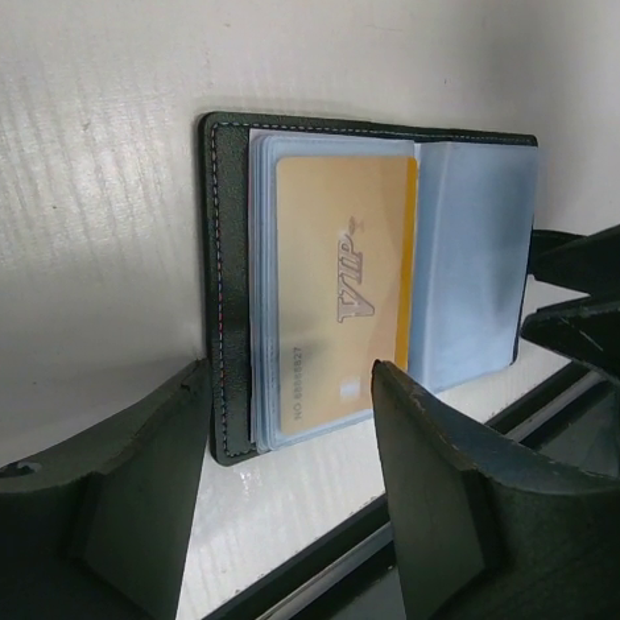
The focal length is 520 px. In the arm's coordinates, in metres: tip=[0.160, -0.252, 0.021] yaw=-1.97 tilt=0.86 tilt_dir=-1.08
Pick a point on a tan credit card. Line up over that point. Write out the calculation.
Tan credit card: at (346, 210)
Spot straight below the gripper: (280, 367)
Gap right in the image ≈ 0.025 m
Gap up in the image ≈ 0.044 m
Image right, in the arm's axes = (cos(yaw), sin(yaw)) = (cos(-1.97), sin(-1.97)) = (-0.389, -0.921)
Image up, in the arm's axes = (-sin(yaw), cos(yaw)) = (0.921, -0.389)
Move = gap right · image right + gap up · image up = 0.025 · (-0.389, -0.921) + 0.044 · (0.921, -0.389) = (0.031, -0.040) m
New position = tip + move = (0.160, -0.252) + (0.031, -0.040) = (0.191, -0.292) m
Distance to move = √(0.031² + (-0.040)²) = 0.051 m
Lined up before moving (within 0.02 m)? 0.051 ≥ 0.02, so no
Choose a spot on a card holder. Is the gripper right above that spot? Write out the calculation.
Card holder: at (222, 131)
Spot straight below the gripper: (280, 367)
Gap right in the image ≈ -0.014 m
Gap up in the image ≈ 0.066 m
Image right, in the arm's axes = (cos(yaw), sin(yaw)) = (cos(-1.97), sin(-1.97)) = (-0.389, -0.921)
Image up, in the arm's axes = (-sin(yaw), cos(yaw)) = (0.921, -0.389)
Move = gap right · image right + gap up · image up = -0.014 · (-0.389, -0.921) + 0.066 · (0.921, -0.389) = (0.066, -0.013) m
New position = tip + move = (0.160, -0.252) + (0.066, -0.013) = (0.226, -0.265) m
Distance to move = √(0.066² + (-0.013)²) = 0.067 m
Lined up (within 0.02 m)? 0.067 ≥ 0.02, so no
